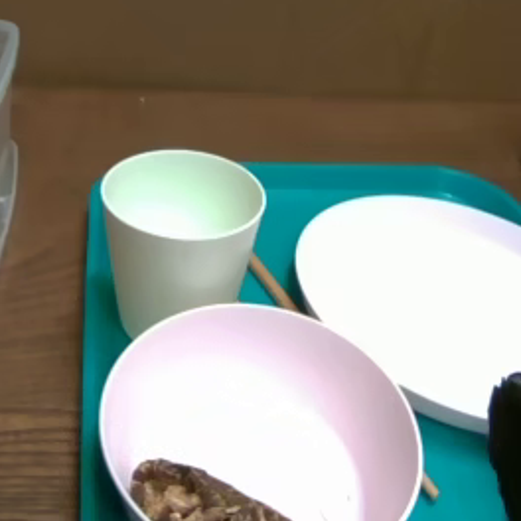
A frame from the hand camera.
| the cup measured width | 6.6 cm |
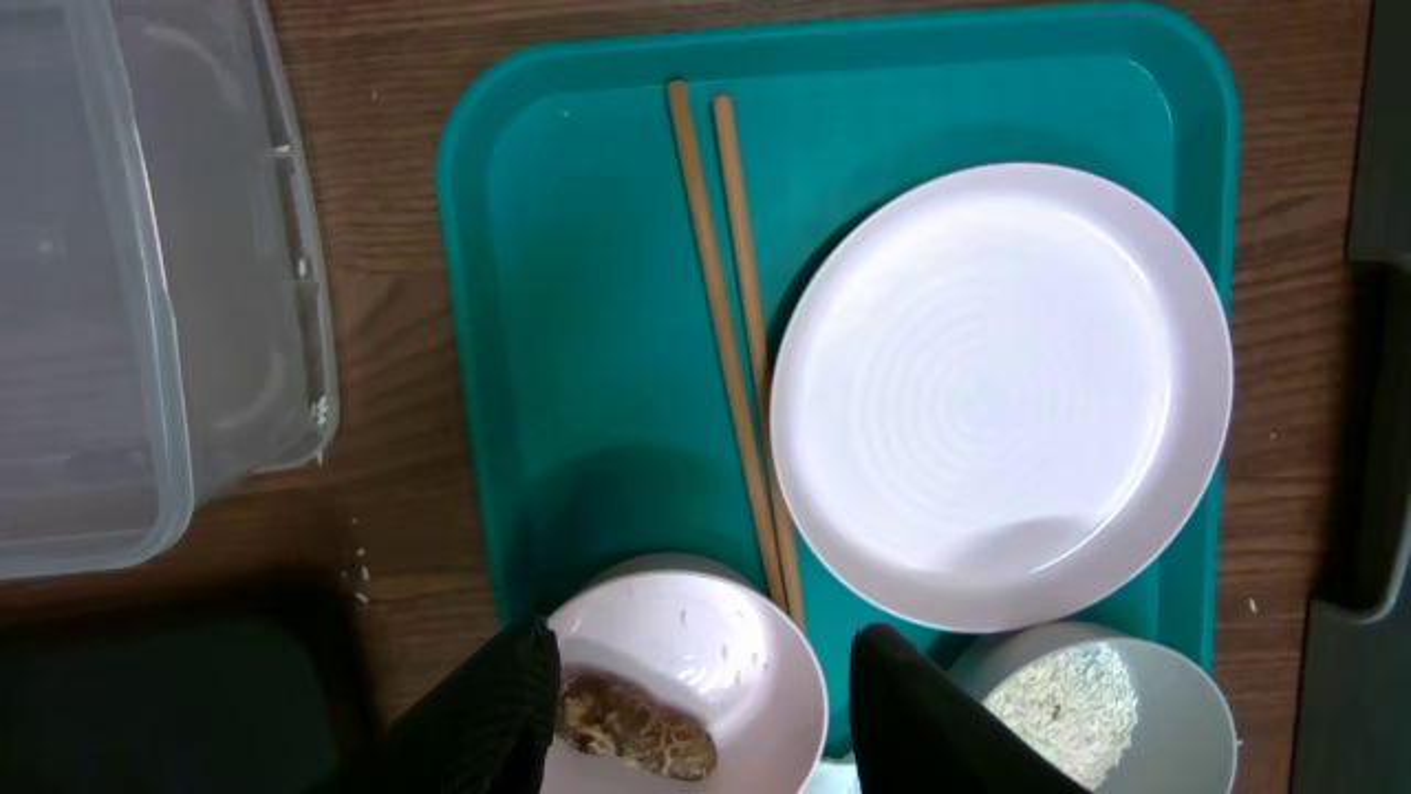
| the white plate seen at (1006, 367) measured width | 18.6 cm |
